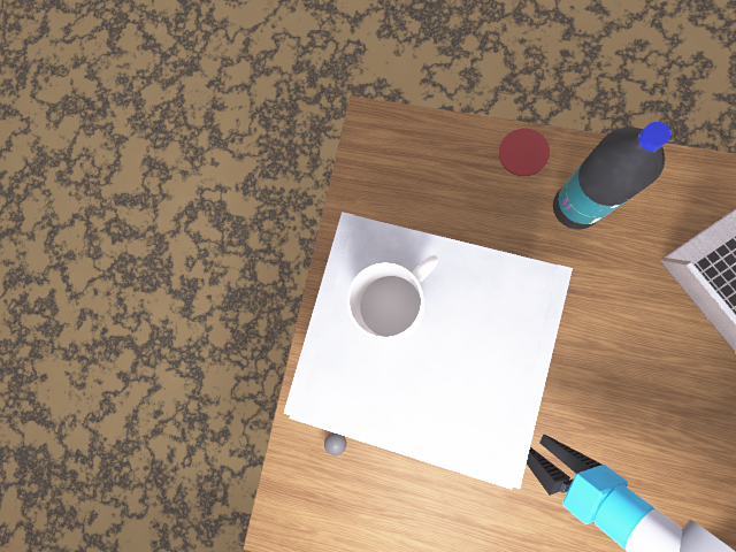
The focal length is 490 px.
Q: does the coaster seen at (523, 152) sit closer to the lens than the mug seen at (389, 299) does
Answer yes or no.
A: No.
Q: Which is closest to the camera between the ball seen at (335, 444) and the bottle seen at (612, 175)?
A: The bottle.
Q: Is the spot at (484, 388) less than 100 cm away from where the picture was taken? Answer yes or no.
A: Yes.
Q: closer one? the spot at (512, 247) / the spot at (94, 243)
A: The spot at (512, 247).
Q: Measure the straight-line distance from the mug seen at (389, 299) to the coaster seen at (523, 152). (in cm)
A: About 47.8 cm.
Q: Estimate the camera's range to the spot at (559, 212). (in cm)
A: About 85.7 cm.
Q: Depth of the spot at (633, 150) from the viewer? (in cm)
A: About 60.5 cm.
